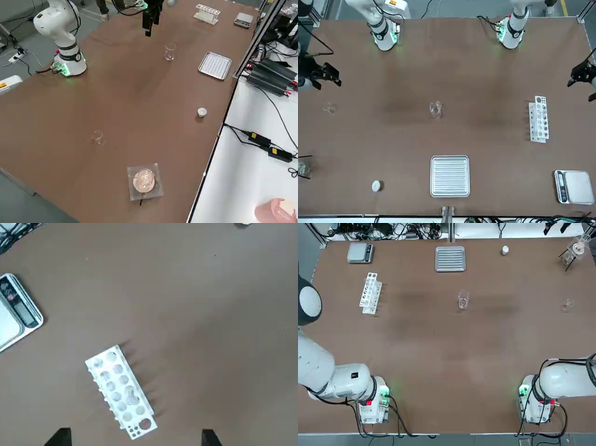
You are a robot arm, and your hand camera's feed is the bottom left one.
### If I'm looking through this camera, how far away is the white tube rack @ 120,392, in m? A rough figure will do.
approximately 0.52 metres

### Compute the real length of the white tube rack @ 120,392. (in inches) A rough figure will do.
approximately 9 inches

